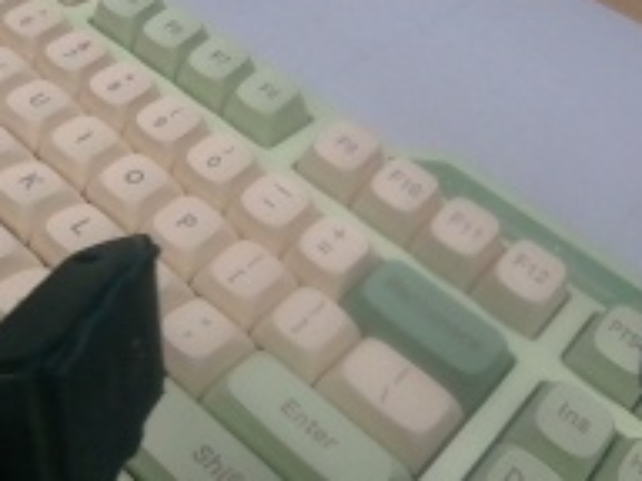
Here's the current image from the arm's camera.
Q1. Which is the more faraway one, point 309,8 or the keyboard at 142,175?
A1. My answer is point 309,8.

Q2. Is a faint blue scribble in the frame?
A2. Nope

Q3. How far is point 302,375 from where the picture was taken (cm)?
A3. Around 15.1 cm.

